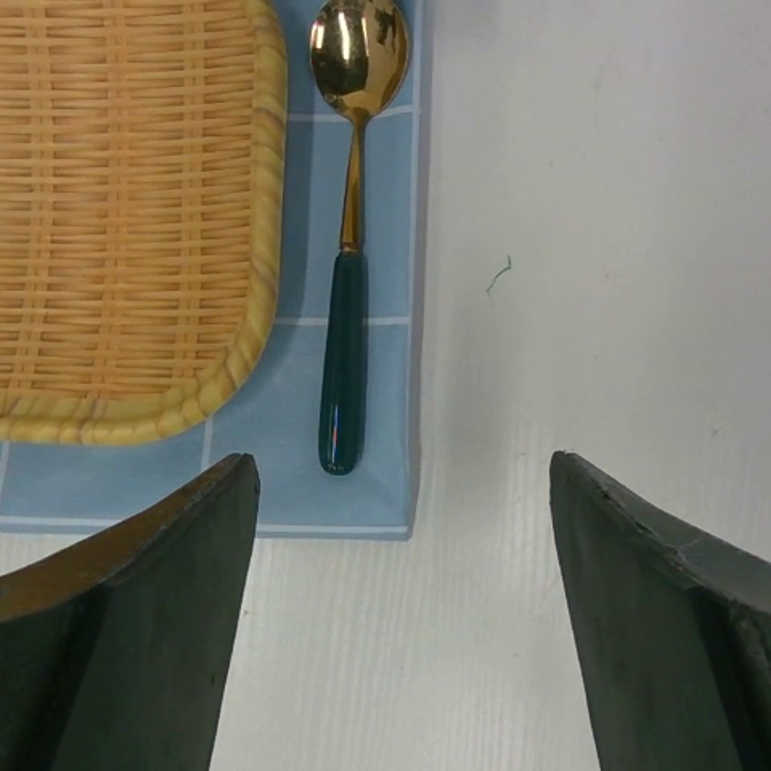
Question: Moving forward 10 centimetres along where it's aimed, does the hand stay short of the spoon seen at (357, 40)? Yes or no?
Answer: yes

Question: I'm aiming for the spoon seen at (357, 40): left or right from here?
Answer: left

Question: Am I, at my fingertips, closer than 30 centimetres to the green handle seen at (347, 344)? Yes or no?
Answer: yes

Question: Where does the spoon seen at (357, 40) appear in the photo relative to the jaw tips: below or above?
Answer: above

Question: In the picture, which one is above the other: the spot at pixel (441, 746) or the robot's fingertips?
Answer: the robot's fingertips

